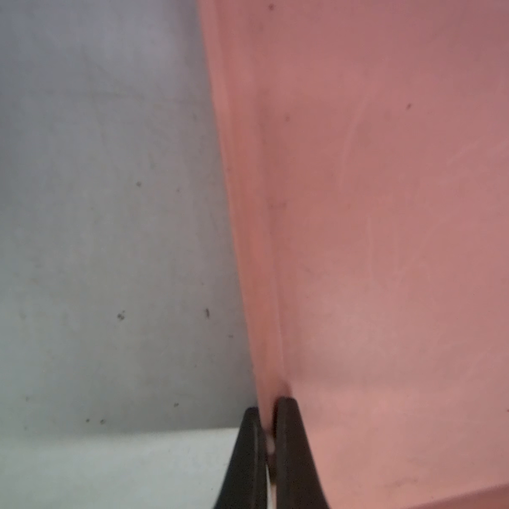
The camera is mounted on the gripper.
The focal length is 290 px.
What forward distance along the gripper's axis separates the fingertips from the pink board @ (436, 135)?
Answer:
about 1.5 cm
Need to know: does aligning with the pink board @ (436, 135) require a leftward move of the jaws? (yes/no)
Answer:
no
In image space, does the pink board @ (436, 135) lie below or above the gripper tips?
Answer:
above
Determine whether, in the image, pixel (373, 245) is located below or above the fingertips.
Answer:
above
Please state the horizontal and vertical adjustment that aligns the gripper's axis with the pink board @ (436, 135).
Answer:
right by 4.8 cm and up by 8.0 cm
